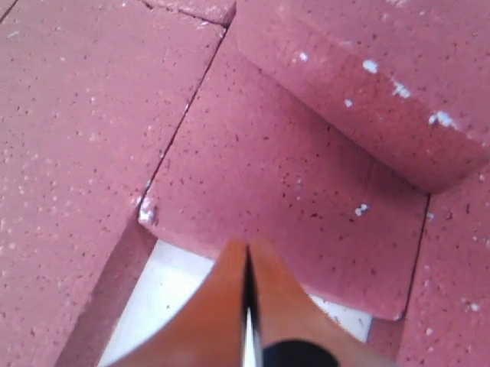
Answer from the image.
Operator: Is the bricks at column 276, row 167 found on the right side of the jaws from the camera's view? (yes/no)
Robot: Yes.
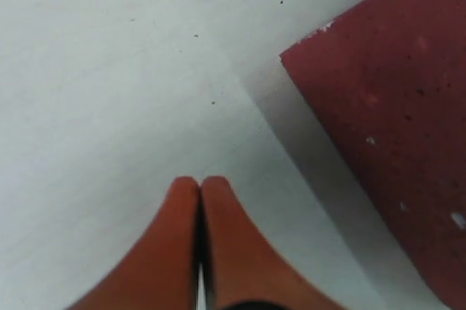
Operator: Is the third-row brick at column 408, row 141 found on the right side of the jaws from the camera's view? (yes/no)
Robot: Yes.
